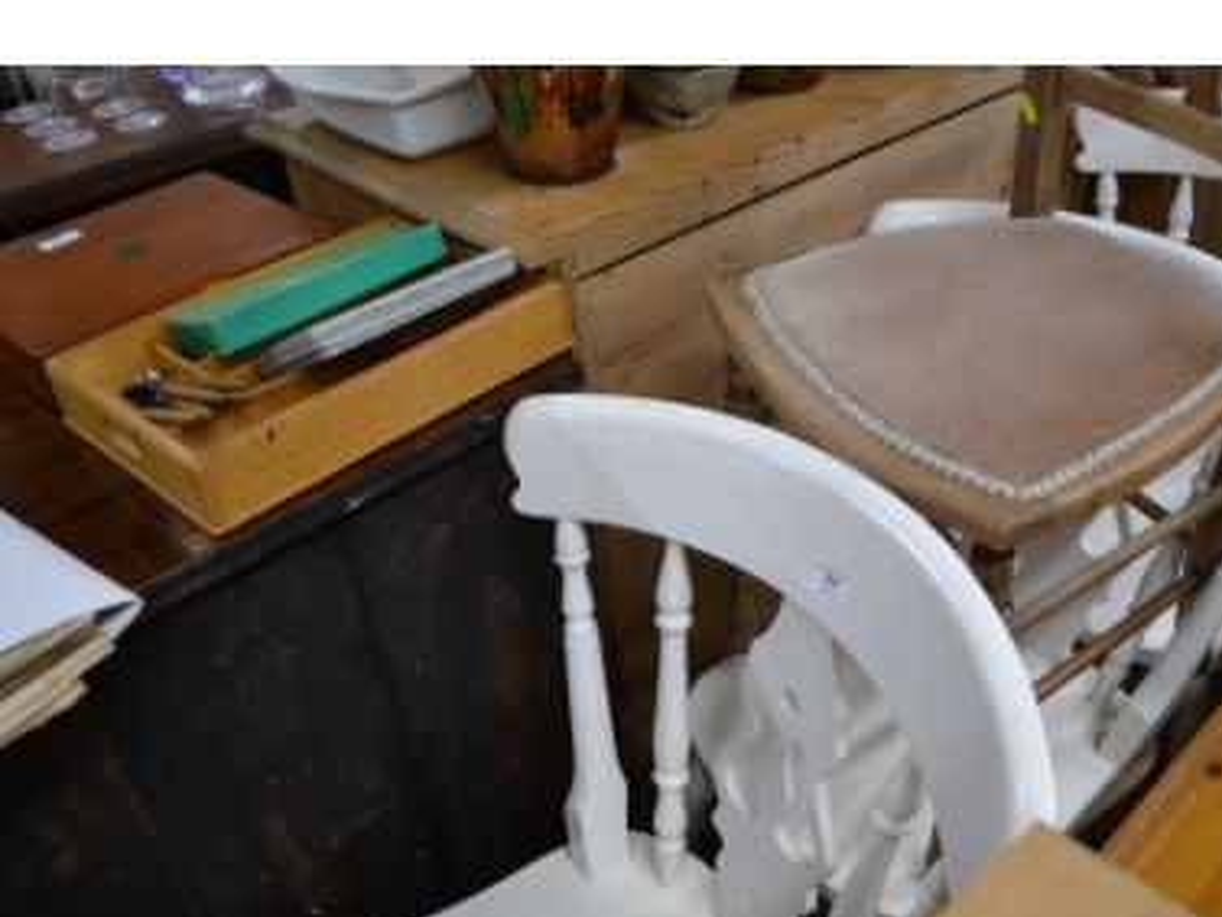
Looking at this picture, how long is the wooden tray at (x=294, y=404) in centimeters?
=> 37.5cm
